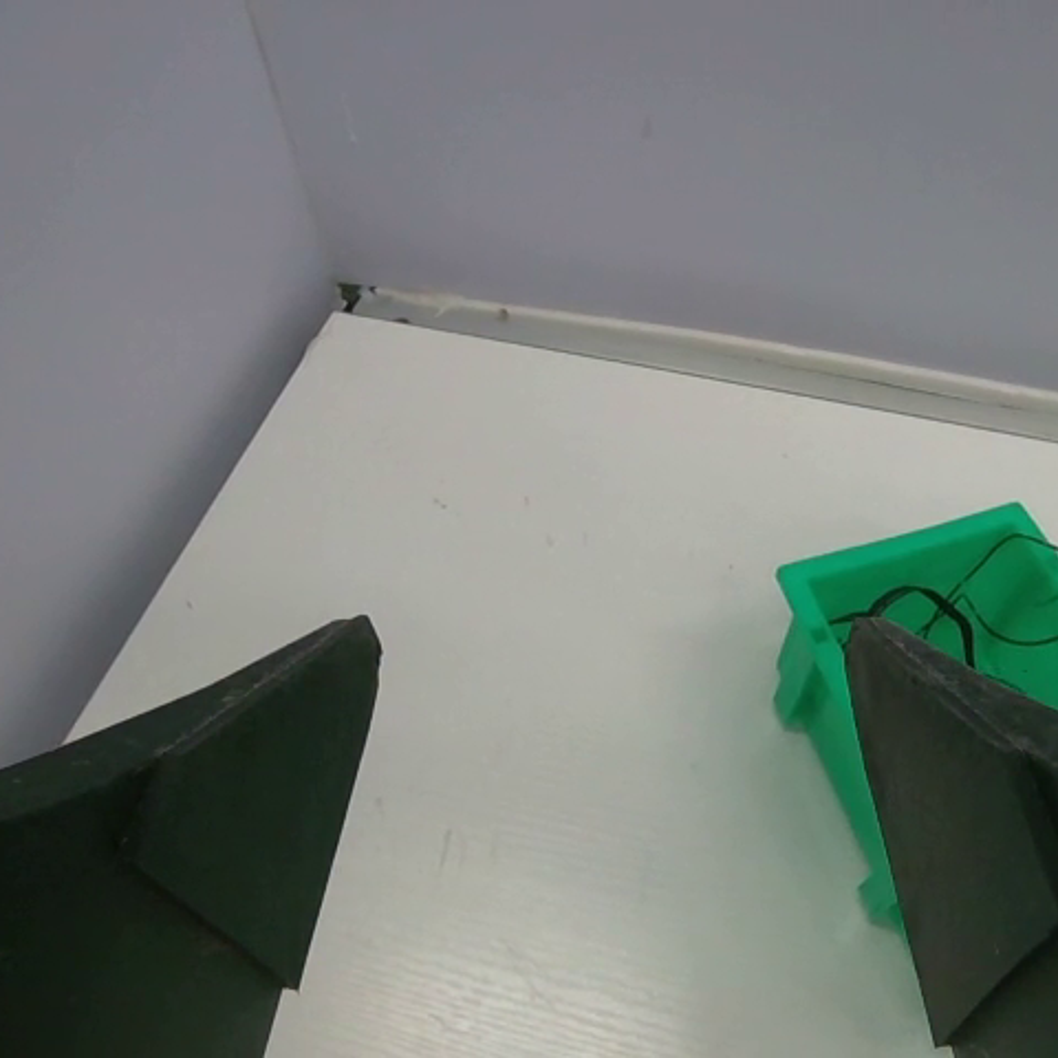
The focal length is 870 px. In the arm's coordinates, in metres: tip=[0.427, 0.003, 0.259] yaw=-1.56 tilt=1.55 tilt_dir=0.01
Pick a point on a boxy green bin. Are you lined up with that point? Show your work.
Boxy green bin: at (1023, 594)
Where the gripper would land if it went straight down: (607, 962)
Error right in the image: about 0.179 m
Error up in the image: about 0.134 m
Image right, in the arm's axes = (cos(yaw), sin(yaw)) = (cos(-1.56), sin(-1.56)) = (0.011, -1.000)
Image up, in the arm's axes = (-sin(yaw), cos(yaw)) = (1.000, 0.011)
Move = error right * image right + error up * image up = 0.179 * (0.011, -1.000) + 0.134 * (1.000, 0.011) = (0.136, -0.178) m
Target = tip + move = (0.427, 0.003) + (0.136, -0.178) = (0.563, -0.175) m
Distance to move = sqrt(0.136^2 + (-0.178)^2) = 0.224 m
Lined up (within 0.02 m)? 0.224 >= 0.02, so no
